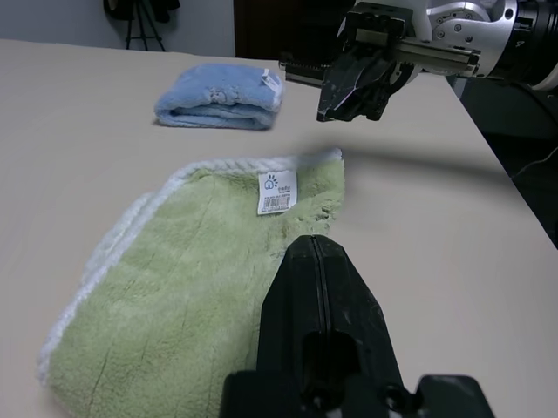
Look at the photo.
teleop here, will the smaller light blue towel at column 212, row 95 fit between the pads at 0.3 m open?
yes
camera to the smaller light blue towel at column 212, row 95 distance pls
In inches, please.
17.3 in
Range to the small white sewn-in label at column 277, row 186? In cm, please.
23.5 cm
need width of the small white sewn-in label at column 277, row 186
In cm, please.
2.5 cm
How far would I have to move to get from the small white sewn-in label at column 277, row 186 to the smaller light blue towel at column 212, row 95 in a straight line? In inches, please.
10.2 in
